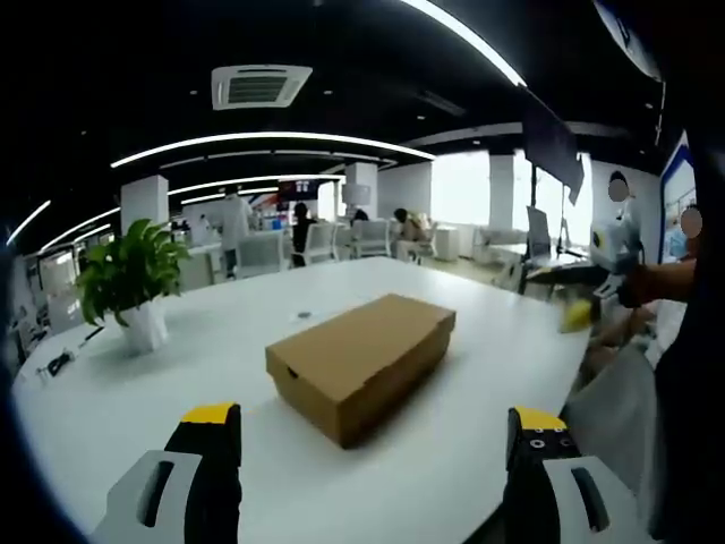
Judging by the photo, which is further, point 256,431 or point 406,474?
point 256,431

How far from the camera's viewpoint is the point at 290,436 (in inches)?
10.52

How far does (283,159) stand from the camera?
4.930m

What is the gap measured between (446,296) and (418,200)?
16.920ft

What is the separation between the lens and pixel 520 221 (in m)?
3.681

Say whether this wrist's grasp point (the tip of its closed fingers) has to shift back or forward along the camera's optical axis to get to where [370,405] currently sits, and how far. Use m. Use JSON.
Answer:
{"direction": "forward", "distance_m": 0.149}

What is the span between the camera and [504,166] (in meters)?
3.593

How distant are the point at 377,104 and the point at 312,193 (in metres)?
1.804

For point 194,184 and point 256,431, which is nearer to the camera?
point 256,431

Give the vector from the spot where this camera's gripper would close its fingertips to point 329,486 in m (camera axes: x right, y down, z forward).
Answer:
(-0.048, 0.158, 0.077)

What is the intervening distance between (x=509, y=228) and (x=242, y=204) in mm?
4364

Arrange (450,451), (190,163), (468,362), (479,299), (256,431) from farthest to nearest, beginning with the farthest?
1. (190,163)
2. (479,299)
3. (468,362)
4. (256,431)
5. (450,451)

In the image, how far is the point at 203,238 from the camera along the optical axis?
408.9 cm

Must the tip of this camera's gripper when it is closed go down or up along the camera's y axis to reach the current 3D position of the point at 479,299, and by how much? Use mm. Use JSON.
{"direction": "up", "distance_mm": 44}

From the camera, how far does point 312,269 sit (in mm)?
1148

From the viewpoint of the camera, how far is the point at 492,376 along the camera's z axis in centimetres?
38.1

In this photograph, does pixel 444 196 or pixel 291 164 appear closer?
pixel 444 196

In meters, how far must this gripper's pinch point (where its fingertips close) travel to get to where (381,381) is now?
0.162

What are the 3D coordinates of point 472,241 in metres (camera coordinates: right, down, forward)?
(1.999, -1.145, 4.533)

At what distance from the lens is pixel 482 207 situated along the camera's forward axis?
425.3 centimetres

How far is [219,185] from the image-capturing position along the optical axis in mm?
4985

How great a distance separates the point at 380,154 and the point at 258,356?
234.58 inches

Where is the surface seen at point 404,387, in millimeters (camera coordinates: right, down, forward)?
(44, 132, 339)

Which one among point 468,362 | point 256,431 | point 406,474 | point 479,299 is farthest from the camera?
point 479,299

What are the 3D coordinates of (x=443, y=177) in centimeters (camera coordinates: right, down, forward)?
(152.9, -270.1, 474.0)

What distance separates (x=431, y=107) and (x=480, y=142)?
1423mm

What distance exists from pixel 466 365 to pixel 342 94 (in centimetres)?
368.1
